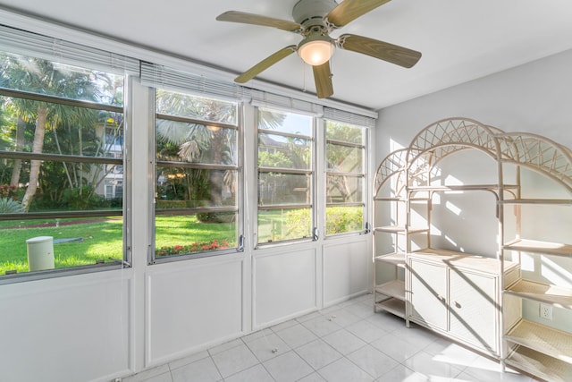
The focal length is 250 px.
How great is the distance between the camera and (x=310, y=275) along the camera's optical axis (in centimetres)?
294

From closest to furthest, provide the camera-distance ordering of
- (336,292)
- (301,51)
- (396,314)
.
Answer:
(301,51)
(396,314)
(336,292)

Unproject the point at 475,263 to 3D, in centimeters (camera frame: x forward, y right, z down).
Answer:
(223, 170, 65)

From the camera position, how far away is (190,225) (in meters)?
2.27

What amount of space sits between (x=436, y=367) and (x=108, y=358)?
8.36 feet

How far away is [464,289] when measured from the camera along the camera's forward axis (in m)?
2.18

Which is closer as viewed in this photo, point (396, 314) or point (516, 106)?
point (516, 106)

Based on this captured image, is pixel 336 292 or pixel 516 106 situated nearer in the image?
pixel 516 106

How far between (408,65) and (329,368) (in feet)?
7.43

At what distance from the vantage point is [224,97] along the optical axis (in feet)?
7.75

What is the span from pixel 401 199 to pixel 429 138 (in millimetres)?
884

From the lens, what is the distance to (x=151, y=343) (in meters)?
2.03

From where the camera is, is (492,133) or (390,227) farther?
(390,227)

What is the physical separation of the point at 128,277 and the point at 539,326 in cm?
334

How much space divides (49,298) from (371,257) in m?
3.37

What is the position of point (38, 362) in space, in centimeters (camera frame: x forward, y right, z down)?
(168, -166, 115)

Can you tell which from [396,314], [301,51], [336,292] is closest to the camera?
[301,51]

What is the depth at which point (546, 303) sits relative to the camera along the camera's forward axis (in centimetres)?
175

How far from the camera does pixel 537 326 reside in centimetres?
206

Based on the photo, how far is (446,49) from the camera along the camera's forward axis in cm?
201

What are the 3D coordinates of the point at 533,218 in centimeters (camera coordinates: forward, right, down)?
(219, 216, 24)

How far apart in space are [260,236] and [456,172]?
2.20 metres

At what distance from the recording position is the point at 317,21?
53.6 inches
